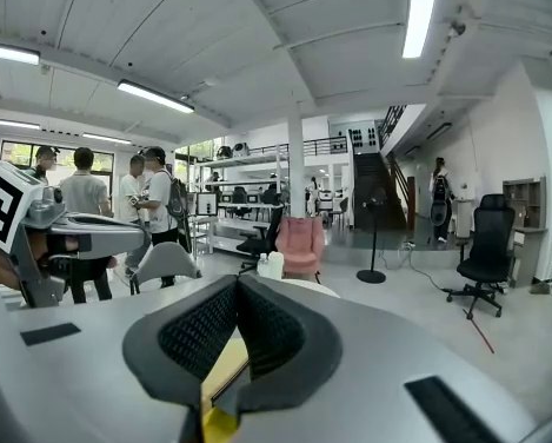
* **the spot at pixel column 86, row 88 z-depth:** 4 ft
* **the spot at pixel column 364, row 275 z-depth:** 9 ft
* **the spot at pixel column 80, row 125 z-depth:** 8 ft
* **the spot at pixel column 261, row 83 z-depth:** 7 ft
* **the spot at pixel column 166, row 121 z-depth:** 10 ft
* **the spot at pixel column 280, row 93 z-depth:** 8 ft
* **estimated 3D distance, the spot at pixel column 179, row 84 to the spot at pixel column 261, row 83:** 4 ft
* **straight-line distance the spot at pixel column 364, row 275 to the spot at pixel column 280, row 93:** 10 ft
